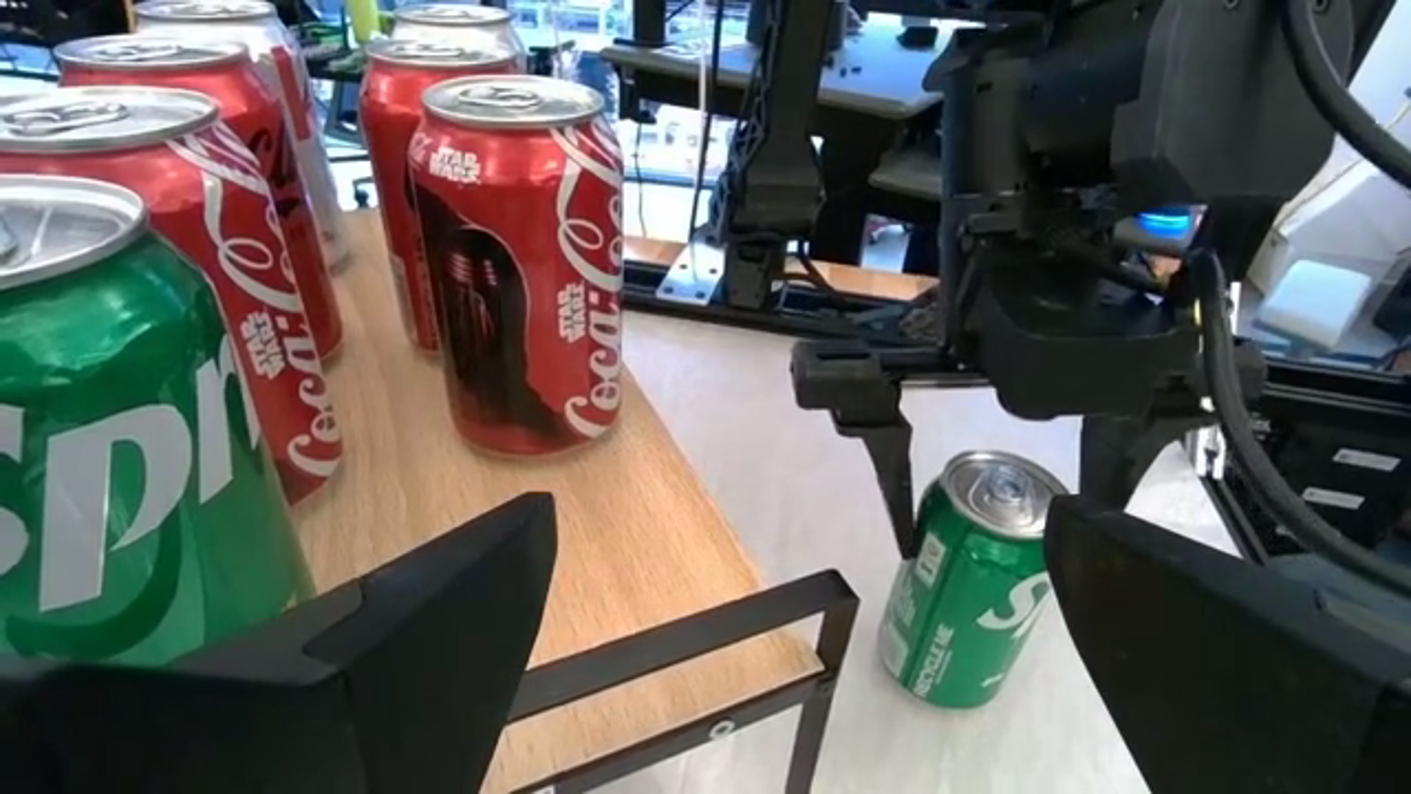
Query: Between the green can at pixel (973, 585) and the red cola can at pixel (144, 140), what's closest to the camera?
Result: It looks like the red cola can is nearer.
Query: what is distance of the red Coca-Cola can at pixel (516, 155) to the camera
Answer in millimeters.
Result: Estimated at 198 mm.
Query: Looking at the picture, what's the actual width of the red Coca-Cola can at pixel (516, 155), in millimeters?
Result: Around 59 mm across.
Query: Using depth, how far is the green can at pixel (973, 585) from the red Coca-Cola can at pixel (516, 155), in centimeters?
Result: 24.5 cm or so.
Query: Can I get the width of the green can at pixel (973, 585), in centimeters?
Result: Looks like 5.6 cm.
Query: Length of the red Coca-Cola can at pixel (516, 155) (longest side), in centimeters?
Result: I'd guess 12.4 cm.
